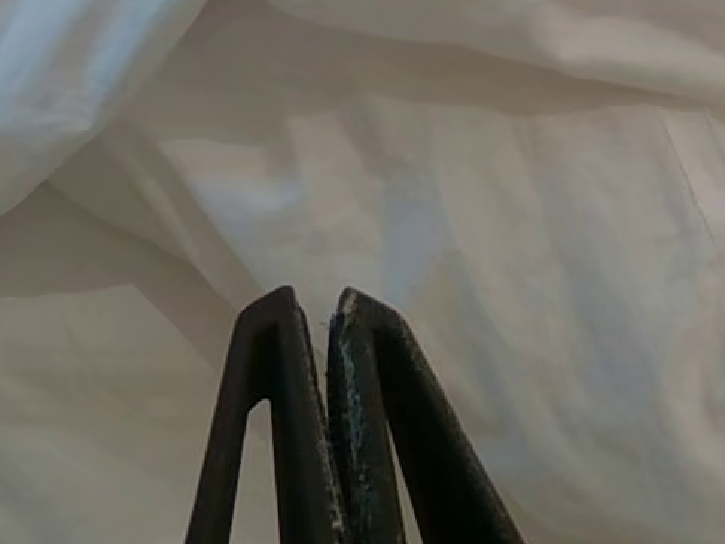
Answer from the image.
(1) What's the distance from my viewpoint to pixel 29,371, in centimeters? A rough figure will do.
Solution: 36 centimeters.
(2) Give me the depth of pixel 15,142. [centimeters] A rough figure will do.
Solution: 29 centimeters.
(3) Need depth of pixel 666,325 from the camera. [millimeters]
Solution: 285 millimeters.
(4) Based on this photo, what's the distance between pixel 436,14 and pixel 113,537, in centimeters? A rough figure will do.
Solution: 25 centimeters.
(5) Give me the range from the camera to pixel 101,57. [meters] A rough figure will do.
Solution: 0.27 meters.
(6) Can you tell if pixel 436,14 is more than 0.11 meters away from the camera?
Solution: Yes.
